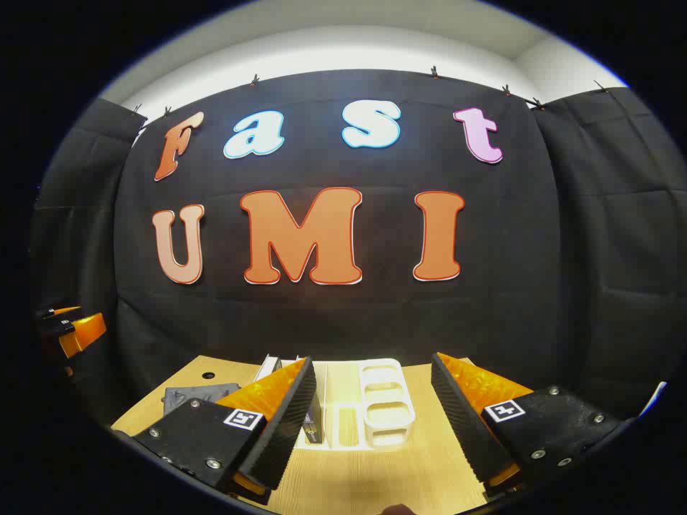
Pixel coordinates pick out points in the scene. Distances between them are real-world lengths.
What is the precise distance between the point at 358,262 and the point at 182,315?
2.340 ft

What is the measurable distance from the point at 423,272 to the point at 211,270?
2.175 feet

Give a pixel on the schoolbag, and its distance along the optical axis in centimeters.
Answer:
[197, 395], 45.3 centimeters

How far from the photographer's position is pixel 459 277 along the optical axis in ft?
2.06

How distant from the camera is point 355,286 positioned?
25.20 inches

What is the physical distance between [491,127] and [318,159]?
665 millimetres

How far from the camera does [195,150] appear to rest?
2.039ft

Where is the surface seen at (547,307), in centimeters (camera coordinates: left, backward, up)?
(-80.3, -61.3, -22.0)

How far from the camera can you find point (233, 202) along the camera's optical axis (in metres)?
0.63

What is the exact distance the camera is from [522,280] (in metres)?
0.62

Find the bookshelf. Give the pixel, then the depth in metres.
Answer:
(380,404), 0.372 metres

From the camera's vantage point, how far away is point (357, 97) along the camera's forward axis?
59.8cm

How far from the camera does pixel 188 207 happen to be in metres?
0.63

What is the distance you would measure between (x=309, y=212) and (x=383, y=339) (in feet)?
1.61

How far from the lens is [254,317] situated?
685 mm

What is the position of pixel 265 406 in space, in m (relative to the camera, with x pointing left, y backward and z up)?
(0.039, -0.082, -0.079)

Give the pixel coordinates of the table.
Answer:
(369, 479)
